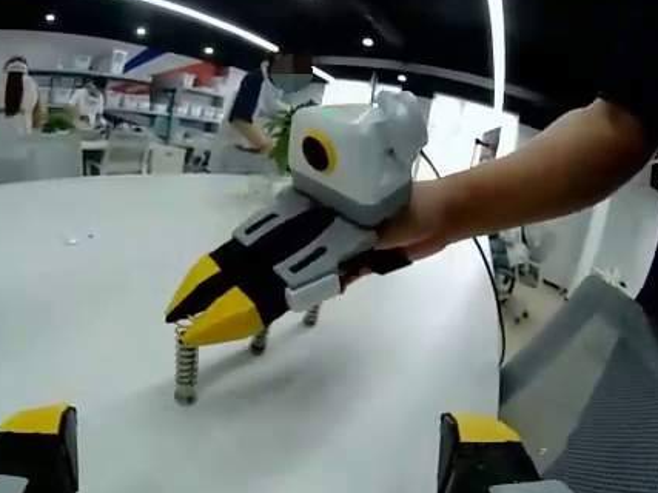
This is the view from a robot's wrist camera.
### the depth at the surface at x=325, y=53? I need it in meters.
Roughly 4.768 m.

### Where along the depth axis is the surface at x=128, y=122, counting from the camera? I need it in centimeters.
Roughly 389.2 cm.

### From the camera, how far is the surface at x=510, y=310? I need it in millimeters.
Roughly 3122 mm.

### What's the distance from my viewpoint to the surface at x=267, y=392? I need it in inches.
Roughly 9.0 in.

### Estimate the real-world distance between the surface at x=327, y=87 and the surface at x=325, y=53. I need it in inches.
Roughly 28.1 in.

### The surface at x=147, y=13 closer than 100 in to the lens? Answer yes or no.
No.

